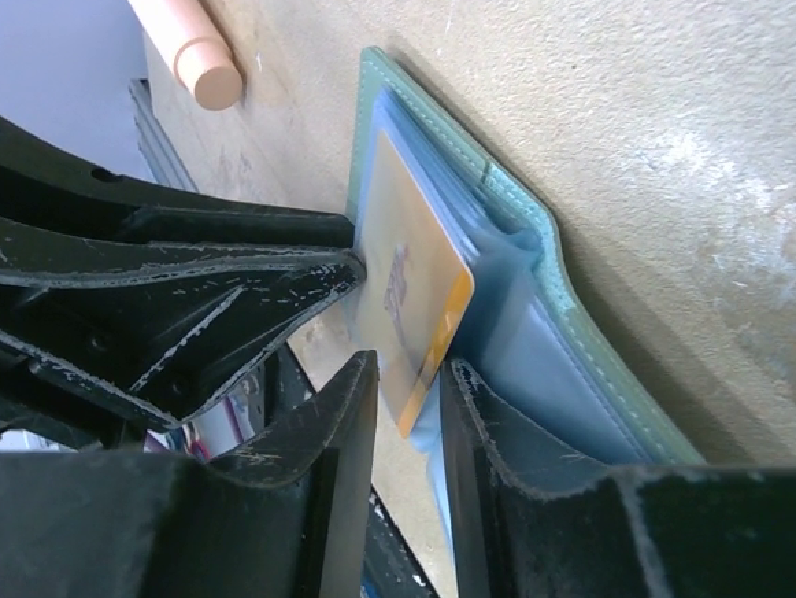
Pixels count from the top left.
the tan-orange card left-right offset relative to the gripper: right by 0.3 centimetres
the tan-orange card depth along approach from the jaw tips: 1.3 centimetres
